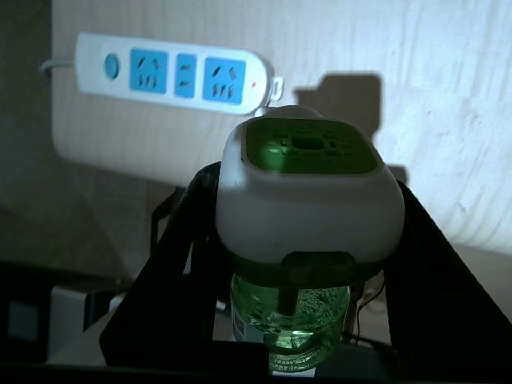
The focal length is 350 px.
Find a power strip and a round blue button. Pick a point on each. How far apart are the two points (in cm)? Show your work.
Power strip: at (217, 79), depth ≈ 29.9 cm
Round blue button: at (111, 64), depth ≈ 31.6 cm
Gap in the image plane ≈ 10.3 cm
Depth gap = 31.6 − 29.9 = 1.7 cm
Total distance = √(gap in the image plane² + depth gap²) = √(10.3² + 1.7²) = 10.4 cm
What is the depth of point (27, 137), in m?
1.202
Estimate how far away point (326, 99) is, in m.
0.302
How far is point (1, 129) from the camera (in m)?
1.218
